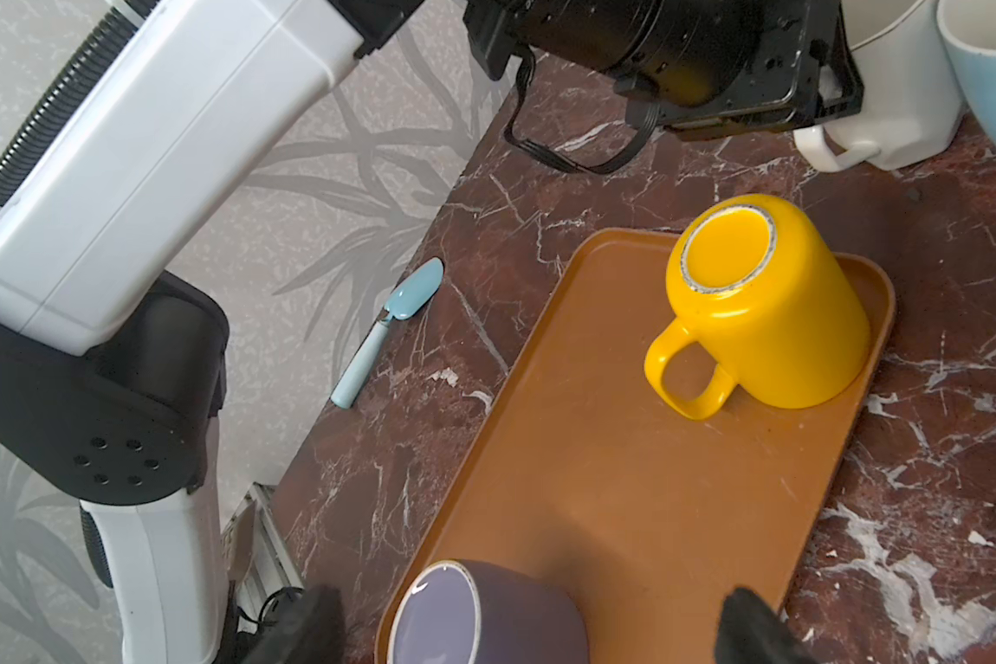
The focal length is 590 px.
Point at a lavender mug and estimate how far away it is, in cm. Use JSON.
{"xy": [487, 654], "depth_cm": 29.9}
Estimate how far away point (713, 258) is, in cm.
30.6
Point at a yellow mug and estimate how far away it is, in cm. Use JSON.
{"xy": [764, 300], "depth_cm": 27.9}
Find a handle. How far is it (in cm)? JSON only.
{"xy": [365, 354], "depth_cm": 70.1}
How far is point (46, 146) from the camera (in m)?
0.213
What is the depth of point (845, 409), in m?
0.319
